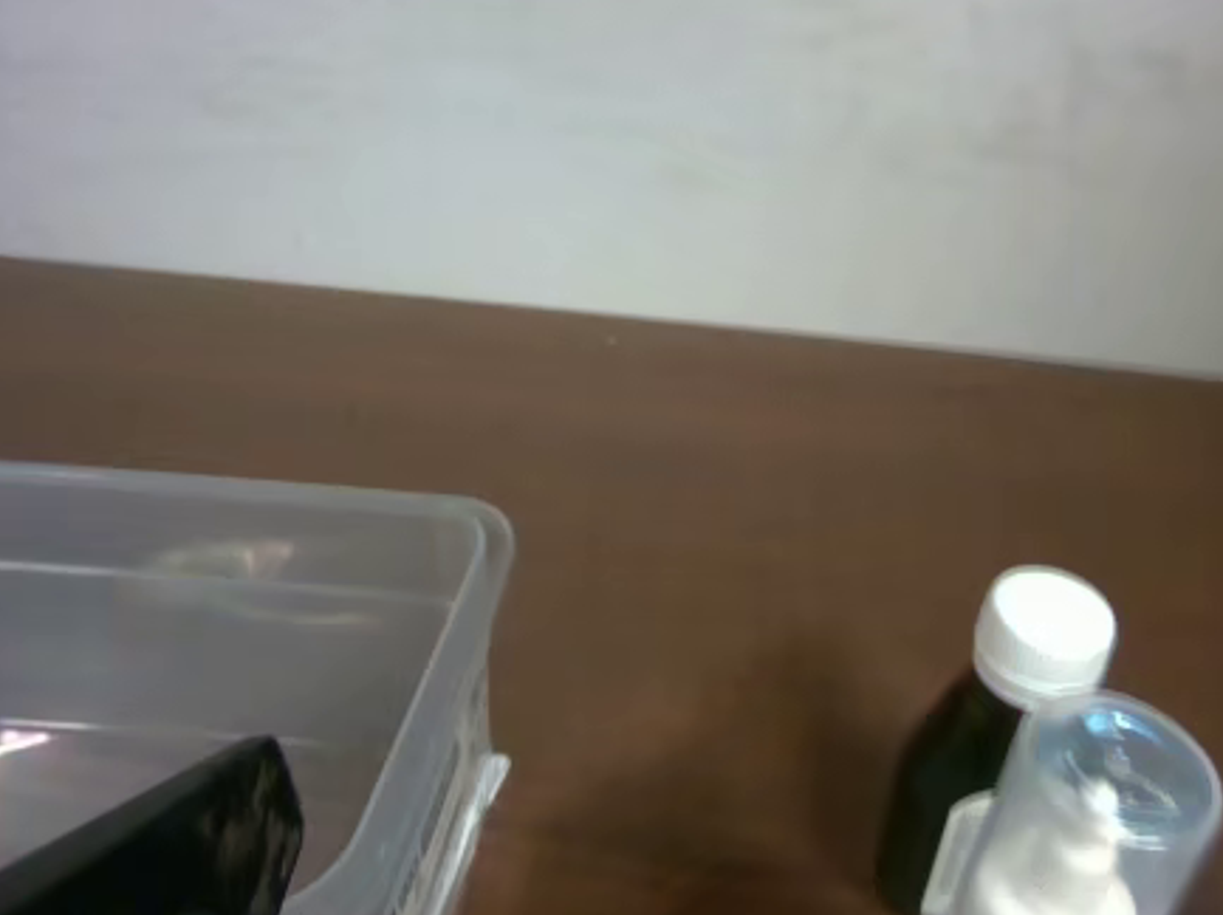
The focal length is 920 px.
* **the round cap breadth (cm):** 2.9
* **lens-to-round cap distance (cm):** 20.9
